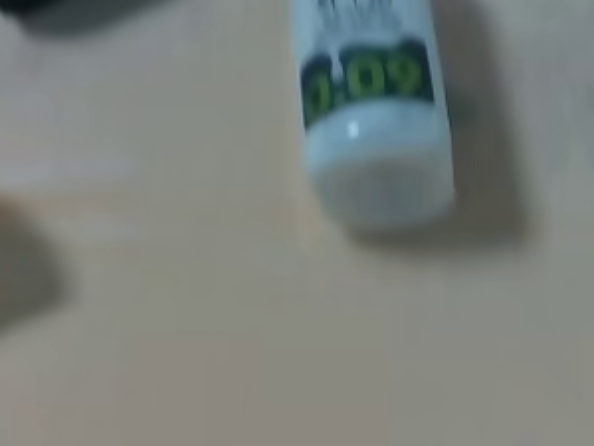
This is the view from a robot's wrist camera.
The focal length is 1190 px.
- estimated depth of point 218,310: 0.419 m.
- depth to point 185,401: 0.401 m.
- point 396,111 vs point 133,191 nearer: Point 396,111.
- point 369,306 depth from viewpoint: 0.413 m.
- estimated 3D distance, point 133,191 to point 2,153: 0.056 m.
